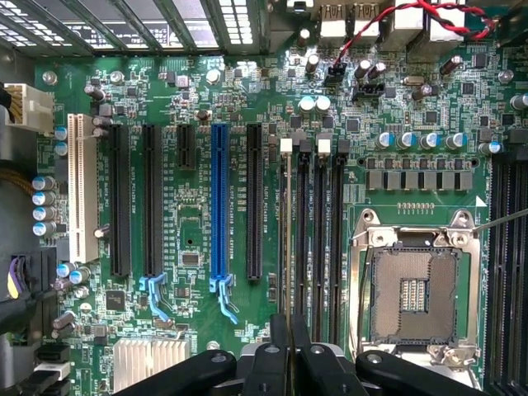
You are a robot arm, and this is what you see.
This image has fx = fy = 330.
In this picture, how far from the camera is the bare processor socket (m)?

Maybe 0.194 metres.

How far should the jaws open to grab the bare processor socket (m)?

Looks like 0.050 metres.

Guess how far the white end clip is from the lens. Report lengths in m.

The depth is 0.177 metres.

